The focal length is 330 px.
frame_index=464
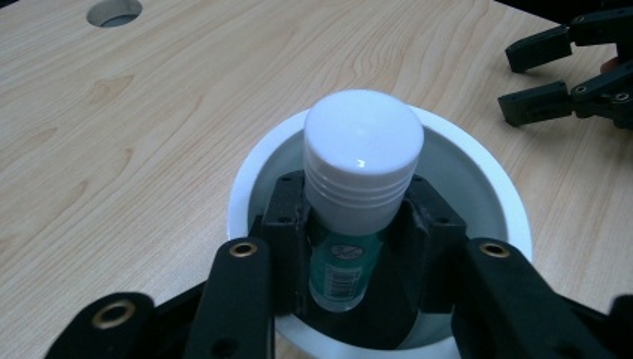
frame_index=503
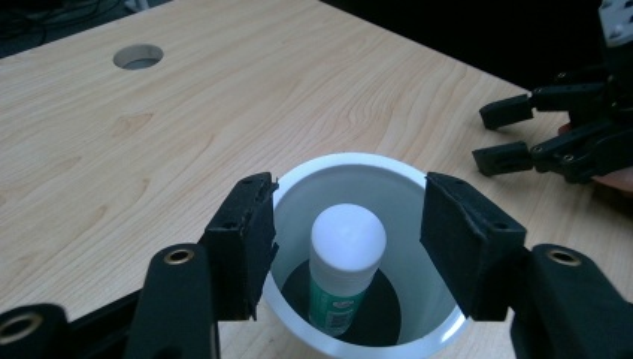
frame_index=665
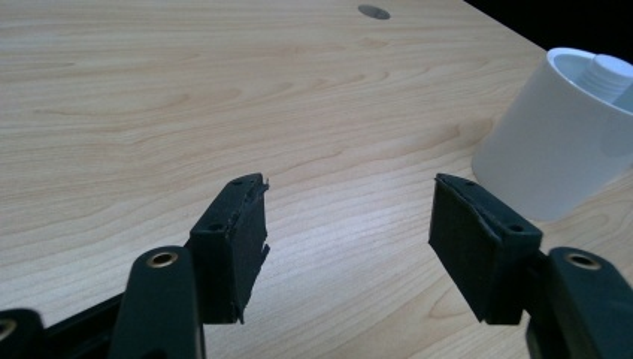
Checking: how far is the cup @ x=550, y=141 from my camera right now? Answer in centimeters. About 20.7 centimetres
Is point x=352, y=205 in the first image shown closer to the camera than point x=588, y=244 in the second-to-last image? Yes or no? Yes
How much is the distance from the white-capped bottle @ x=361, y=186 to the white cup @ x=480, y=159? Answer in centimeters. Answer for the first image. About 5.7 centimetres
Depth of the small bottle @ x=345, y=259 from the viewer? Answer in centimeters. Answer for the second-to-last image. About 10.4 centimetres
